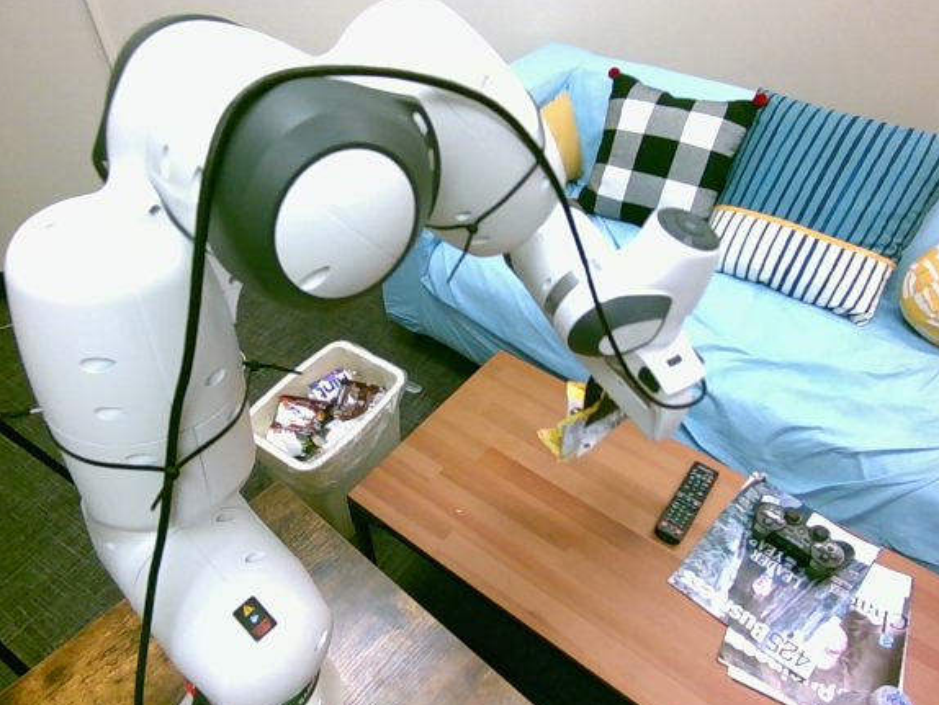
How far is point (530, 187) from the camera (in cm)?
41.4
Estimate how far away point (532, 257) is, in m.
0.646
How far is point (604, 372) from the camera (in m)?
0.790
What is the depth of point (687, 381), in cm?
69.6
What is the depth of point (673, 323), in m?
0.675
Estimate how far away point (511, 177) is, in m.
0.412
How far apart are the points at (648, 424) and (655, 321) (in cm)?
17.4
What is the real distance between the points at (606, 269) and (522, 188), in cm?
21.9
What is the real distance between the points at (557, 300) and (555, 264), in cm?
3.6
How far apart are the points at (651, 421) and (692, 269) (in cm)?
20.3
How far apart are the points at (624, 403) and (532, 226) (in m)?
0.392
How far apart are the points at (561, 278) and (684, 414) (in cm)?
24.5
